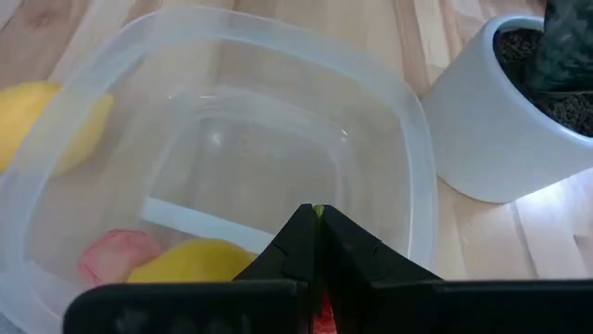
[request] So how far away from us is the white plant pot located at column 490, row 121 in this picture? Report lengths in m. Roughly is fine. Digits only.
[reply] 0.16
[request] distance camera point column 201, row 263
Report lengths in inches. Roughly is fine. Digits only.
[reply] 4
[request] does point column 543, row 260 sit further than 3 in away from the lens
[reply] Yes
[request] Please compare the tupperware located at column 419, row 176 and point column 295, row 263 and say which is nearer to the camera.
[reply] point column 295, row 263
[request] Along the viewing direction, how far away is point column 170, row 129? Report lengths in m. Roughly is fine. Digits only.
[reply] 0.18
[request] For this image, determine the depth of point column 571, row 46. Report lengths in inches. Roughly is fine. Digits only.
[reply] 5
